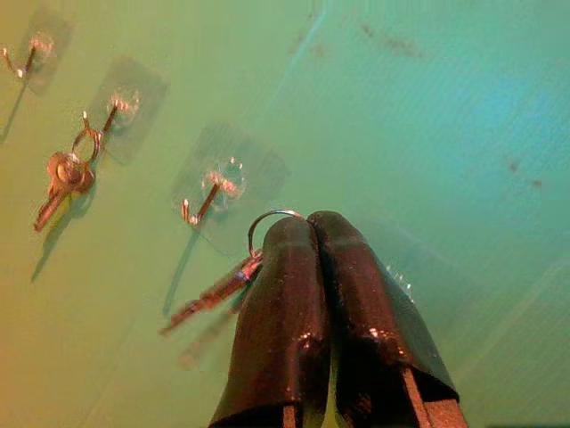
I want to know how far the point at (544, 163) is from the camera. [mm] The point at (544, 163) sits about 111 mm away.
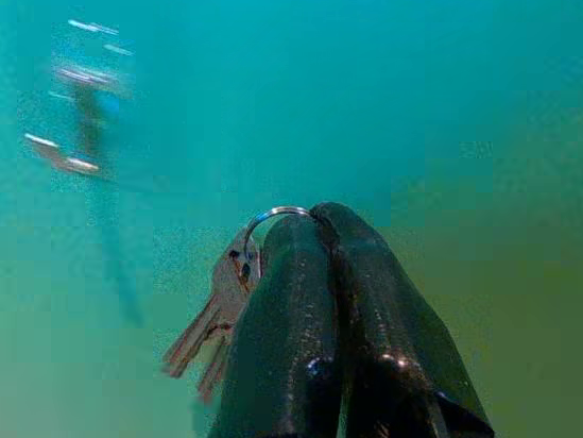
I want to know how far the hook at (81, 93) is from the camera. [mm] The hook at (81, 93) sits about 113 mm away.
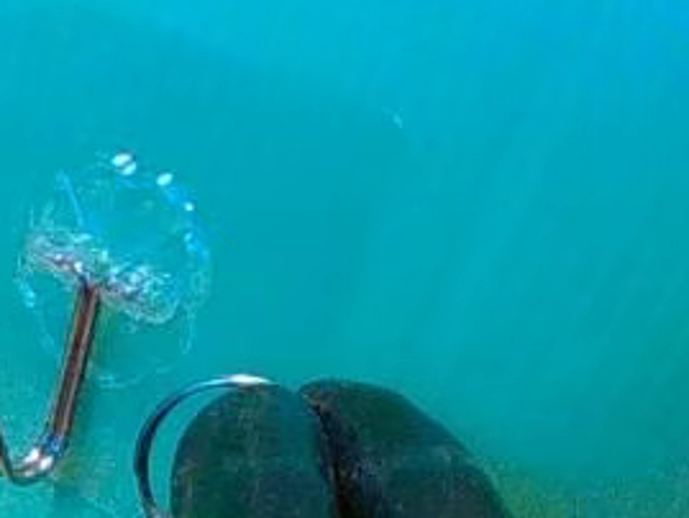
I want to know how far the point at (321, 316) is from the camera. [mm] The point at (321, 316) sits about 109 mm away.
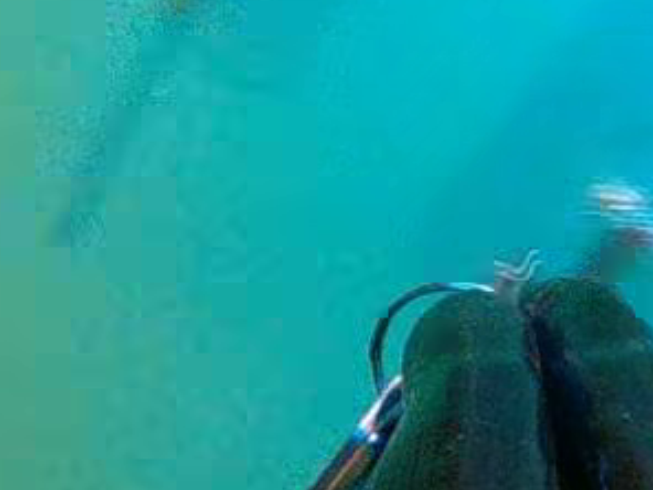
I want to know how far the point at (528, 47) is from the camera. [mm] The point at (528, 47) sits about 130 mm away.
